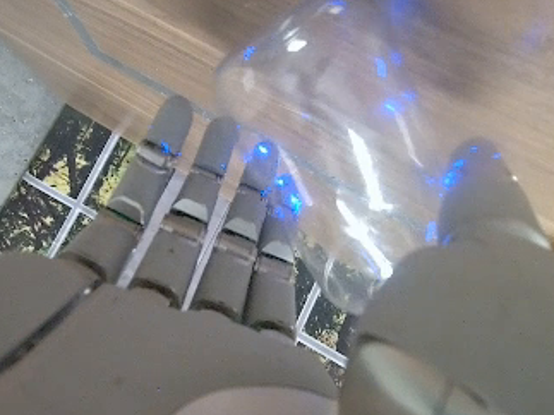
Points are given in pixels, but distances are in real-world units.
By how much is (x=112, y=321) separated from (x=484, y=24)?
140mm

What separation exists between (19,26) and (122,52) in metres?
0.18

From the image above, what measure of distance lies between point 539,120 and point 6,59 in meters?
0.62

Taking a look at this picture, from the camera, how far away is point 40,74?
53.3 cm

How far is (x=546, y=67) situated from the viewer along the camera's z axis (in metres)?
0.14

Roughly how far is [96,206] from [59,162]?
0.10 m

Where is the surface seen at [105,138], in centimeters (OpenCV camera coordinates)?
(-28.4, -10.5, 61.6)

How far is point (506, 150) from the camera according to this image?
0.18 m

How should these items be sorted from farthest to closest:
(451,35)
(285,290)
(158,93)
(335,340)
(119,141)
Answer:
(119,141)
(335,340)
(158,93)
(451,35)
(285,290)

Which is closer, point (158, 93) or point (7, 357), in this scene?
point (7, 357)

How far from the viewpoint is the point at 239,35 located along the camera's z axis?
20.8cm

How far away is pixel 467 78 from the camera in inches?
6.12

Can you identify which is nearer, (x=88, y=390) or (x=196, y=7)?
(x=88, y=390)

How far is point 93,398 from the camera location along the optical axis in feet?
0.18

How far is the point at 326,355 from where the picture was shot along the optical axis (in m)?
0.51

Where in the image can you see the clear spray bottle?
[347, 126]

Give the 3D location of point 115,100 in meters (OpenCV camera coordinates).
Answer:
(-0.189, -0.115, 0.440)

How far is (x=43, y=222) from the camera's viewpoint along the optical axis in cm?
59.0
